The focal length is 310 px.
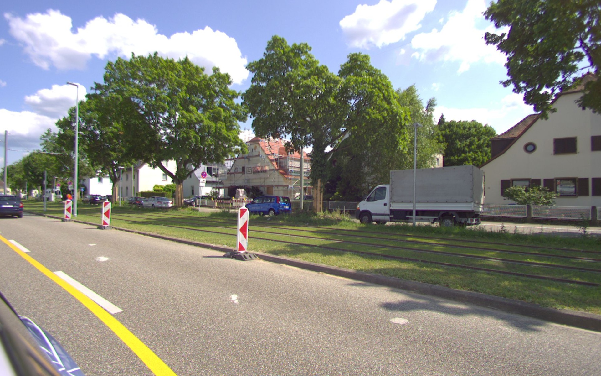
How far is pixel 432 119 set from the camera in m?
24.0

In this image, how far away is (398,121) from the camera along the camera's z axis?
50.9ft

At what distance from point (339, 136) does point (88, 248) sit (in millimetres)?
16772

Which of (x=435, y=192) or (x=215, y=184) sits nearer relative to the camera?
(x=435, y=192)

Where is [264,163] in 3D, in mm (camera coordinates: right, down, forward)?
(-3977, -2906, 40412)

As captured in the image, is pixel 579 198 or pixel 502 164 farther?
pixel 502 164

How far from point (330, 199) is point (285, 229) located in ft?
57.2

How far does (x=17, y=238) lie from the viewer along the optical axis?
10.3 m

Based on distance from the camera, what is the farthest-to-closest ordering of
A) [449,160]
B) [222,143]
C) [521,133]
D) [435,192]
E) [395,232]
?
[449,160]
[222,143]
[521,133]
[435,192]
[395,232]

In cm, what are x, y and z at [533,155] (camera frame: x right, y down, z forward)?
(1749, -224, 2297)

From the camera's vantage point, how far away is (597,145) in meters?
20.7

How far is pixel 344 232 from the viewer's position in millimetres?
13099

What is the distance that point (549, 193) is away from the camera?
19.4 metres

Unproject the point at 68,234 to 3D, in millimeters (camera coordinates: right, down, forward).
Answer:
(-8395, 1714, 11547)

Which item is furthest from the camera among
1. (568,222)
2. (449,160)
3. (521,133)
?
(449,160)

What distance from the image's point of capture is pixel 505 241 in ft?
34.2

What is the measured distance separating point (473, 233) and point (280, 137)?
536 inches

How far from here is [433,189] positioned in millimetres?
14245

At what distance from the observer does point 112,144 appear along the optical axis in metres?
38.8

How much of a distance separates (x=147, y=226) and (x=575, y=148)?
2752 cm

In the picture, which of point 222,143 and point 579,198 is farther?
point 222,143

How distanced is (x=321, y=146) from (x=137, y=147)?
63.3ft

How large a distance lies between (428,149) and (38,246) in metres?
23.2
